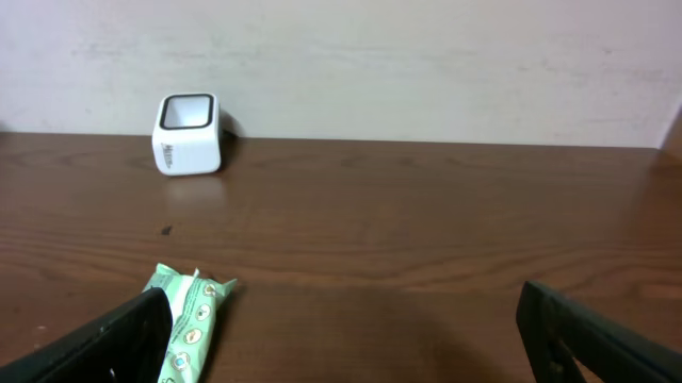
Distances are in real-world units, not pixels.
Pixel (x=278, y=309) and pixel (x=496, y=201) sit about 30.5cm from each other.
In camera coordinates, pixel (x=273, y=292) has a depth of 30.9cm.
Pixel (x=418, y=351) is at a depth of 26.0cm.
Of the two, pixel (x=113, y=100) and pixel (x=431, y=354), the farther is pixel (x=113, y=100).
Relative to the camera, pixel (x=278, y=309) sits at a depth of 29.3cm.
The estimated depth of pixel (x=496, y=201) from the camera is 44.1cm.
Looking through the camera, pixel (x=483, y=253) is about 35.6cm away.
